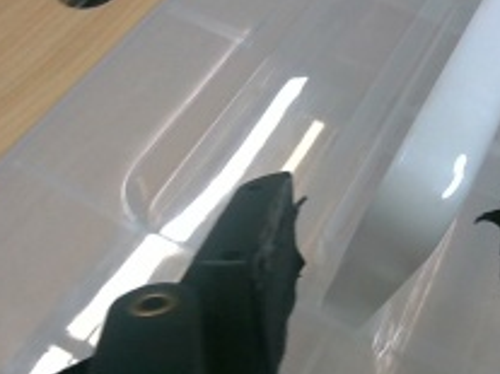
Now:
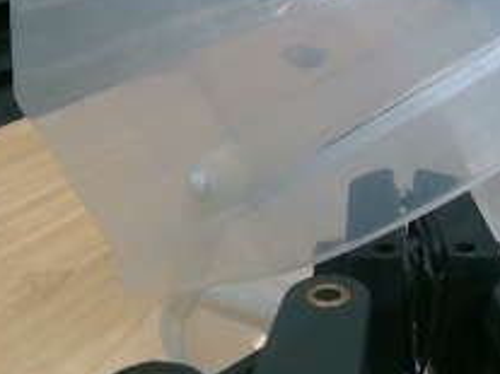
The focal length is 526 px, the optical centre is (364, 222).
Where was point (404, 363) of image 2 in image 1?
on the gripper
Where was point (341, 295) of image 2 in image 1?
on the gripper
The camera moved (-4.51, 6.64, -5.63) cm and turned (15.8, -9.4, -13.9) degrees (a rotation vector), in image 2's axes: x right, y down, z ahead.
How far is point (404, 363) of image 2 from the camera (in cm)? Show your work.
Same point in image 1: it moves with the camera, so can't triangulate
Depth ≈ 9.2 cm
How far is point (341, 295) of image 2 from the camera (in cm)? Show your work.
Same point in image 1: it moves with the camera, so can't triangulate
Depth ≈ 7.9 cm
